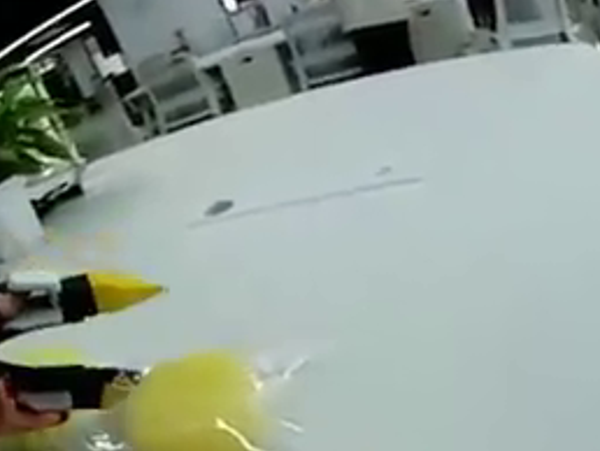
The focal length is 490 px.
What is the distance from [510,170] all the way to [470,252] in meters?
0.15

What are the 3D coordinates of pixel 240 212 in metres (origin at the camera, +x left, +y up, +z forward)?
(0.069, 0.015, 0.579)

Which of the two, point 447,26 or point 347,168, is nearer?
point 347,168

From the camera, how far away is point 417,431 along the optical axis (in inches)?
9.40

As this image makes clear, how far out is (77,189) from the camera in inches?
38.52

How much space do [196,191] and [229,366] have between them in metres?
0.48

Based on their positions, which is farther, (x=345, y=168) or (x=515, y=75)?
(x=515, y=75)

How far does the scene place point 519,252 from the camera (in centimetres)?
35.1

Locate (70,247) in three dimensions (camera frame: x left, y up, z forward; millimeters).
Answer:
(348, -27, 694)

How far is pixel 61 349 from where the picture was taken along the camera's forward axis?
1.370 ft

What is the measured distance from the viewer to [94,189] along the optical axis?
99.2 centimetres

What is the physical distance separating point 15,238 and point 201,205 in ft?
1.26

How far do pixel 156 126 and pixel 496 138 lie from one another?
11.058ft

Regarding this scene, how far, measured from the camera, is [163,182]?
82.5 centimetres

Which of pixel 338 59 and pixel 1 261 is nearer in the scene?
pixel 1 261

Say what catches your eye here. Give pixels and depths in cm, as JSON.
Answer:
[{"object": "rounded yellow sample", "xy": [196, 414], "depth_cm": 23.9}]

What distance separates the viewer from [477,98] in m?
0.71

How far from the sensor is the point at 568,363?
0.803ft
